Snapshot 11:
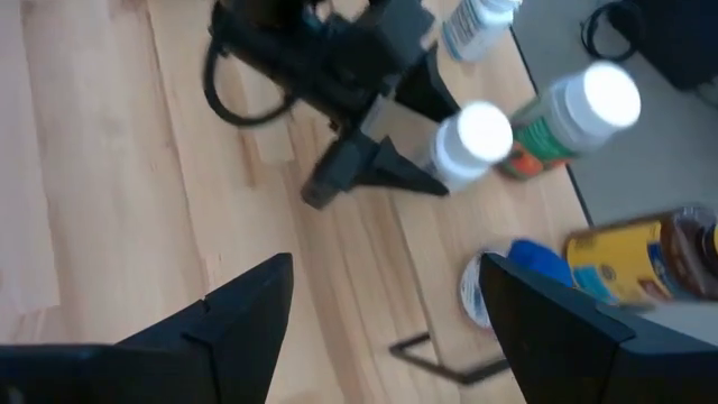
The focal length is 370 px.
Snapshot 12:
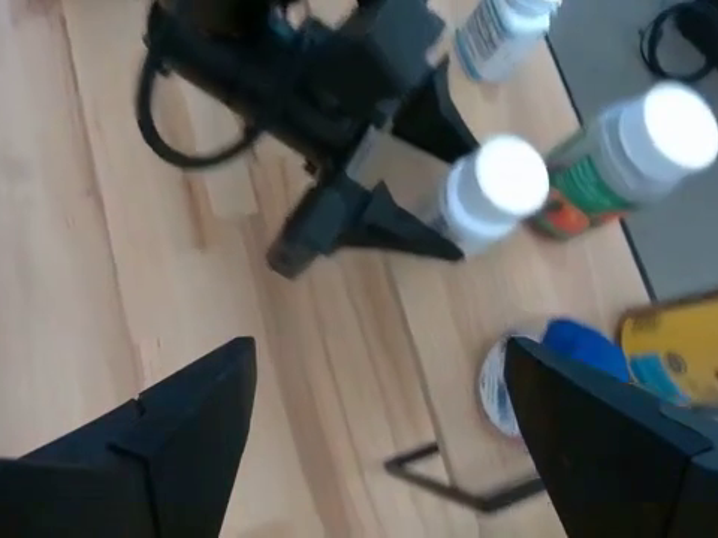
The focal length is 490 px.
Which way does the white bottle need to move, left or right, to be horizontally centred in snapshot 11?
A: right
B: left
B: left
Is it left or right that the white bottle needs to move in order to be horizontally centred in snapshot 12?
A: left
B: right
A: left
